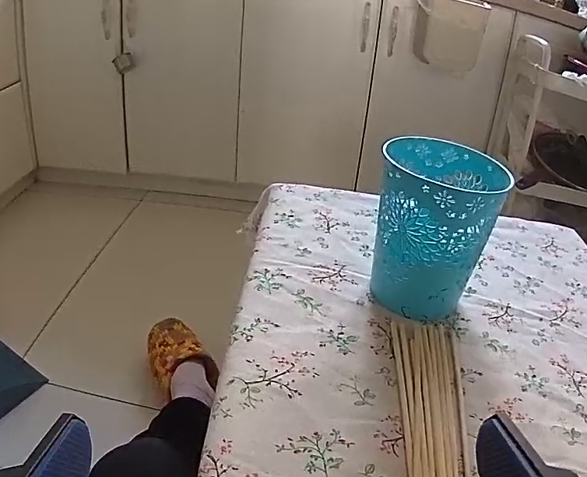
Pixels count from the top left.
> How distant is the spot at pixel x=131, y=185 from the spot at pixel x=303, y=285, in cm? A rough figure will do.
distance from the spot at pixel x=303, y=285 to the spot at pixel x=131, y=185 is roughly 120 centimeters
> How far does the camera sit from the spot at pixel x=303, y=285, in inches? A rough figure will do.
In this image, the depth of the spot at pixel x=303, y=285 is roughly 20 inches.
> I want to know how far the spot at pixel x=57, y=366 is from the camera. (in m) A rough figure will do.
Looking through the camera, the spot at pixel x=57, y=366 is about 0.90 meters away.
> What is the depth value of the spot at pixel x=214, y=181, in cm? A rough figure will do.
The range from the camera to the spot at pixel x=214, y=181 is 151 centimeters.
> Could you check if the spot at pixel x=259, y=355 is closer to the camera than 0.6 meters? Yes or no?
yes
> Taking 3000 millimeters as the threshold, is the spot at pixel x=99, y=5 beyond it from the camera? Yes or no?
no
